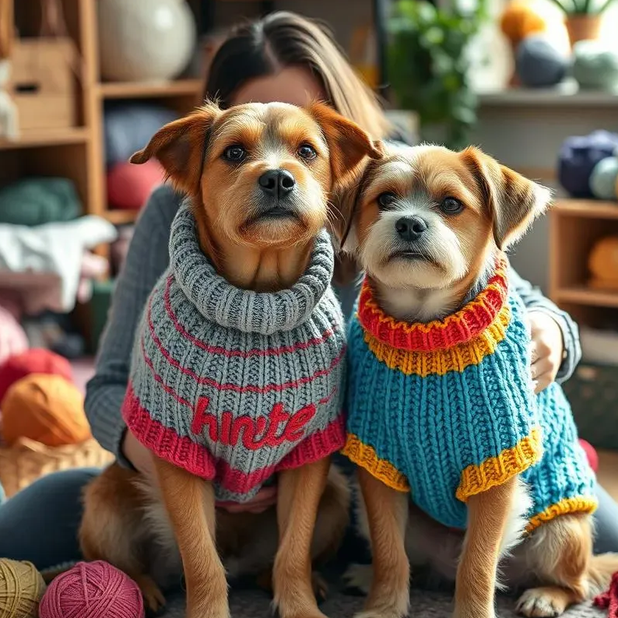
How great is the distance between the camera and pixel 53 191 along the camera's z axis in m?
3.73

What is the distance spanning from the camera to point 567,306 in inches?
130

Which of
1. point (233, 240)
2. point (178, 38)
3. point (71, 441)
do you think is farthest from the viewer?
point (178, 38)

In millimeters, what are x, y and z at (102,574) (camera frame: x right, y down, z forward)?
(-287, 369, 1714)

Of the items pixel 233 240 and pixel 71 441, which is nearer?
pixel 233 240

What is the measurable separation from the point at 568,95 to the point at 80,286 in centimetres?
153

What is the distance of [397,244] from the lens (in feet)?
5.14

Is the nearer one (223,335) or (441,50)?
(223,335)

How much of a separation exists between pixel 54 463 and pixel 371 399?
40.7 inches

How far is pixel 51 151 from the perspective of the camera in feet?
13.1

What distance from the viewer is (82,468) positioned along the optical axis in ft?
7.11

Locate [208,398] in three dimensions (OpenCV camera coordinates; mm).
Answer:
(-132, 117, 1614)

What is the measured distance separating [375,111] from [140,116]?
1976mm

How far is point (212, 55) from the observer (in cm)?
219

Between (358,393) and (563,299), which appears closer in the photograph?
(358,393)

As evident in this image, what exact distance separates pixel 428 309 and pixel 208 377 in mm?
309

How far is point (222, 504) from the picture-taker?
181 cm

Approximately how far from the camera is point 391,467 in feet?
5.52

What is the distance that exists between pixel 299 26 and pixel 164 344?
75cm

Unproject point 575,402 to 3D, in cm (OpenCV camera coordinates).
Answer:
(69, 24, 316)

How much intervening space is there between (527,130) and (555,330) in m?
1.91

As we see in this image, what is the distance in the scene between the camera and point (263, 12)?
14.0 feet

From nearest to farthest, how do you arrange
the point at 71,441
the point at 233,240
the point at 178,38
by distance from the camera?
the point at 233,240, the point at 71,441, the point at 178,38
